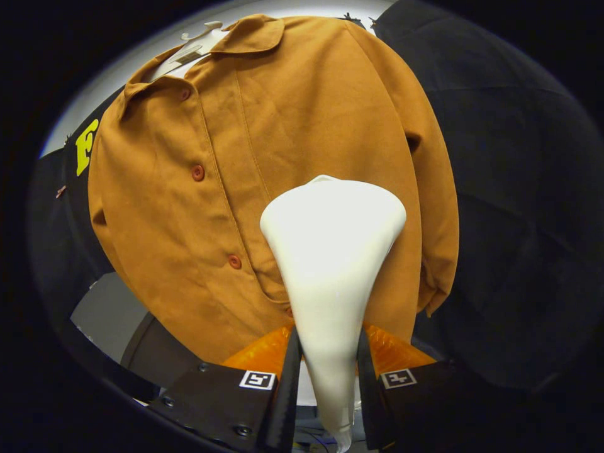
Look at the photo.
Q1. Give me the depth of the spot at pixel column 436, row 149. (Unit: centimetres) Leave out the unit.
A1. 13.9

Q2. Give me the depth of the spot at pixel column 464, row 267. (Unit: centimetres) Leave out the unit.
A2. 47.8

Q3. Give me the depth of the spot at pixel column 492, row 268. (Unit: centimetres) Leave out the unit.
A3. 38.3

Q4. Give me the depth of the spot at pixel column 199, row 151. (Unit: centimetres) Leave out the unit.
A4. 15.9

Q5. Give me the depth of the spot at pixel column 282, row 124. (Unit: centimetres) Leave out the unit.
A5. 14.6

Q6. Give me the depth of the spot at pixel column 460, row 275. (Unit: centimetres) Leave out the unit.
A6. 49.7

Q7. So how far away from us is the spot at pixel column 447, row 257 in this picture (centimetres)? Leave out the unit.
A7. 19.8

